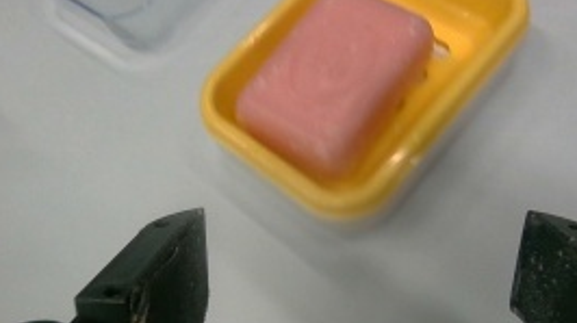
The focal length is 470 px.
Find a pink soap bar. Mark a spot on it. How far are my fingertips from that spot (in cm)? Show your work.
Where the fingertips would meet: at (351, 248), depth ≈ 11.2 cm
Pink soap bar: at (322, 96), depth ≈ 18.2 cm
Ahead = object depth − fingertip depth = 18.2 − 11.2 = 7.0 cm
Right of the fingertips ≈ -0.6 cm
Down from the fingertips ≈ -5.4 cm
Straight-line distance = √(ahead² + right² + down²) = √(7.0² + (-0.6)² + (-5.4)²) = 8.9 cm
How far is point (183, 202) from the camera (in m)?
0.222
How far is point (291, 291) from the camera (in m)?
0.201
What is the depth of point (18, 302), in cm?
21.8
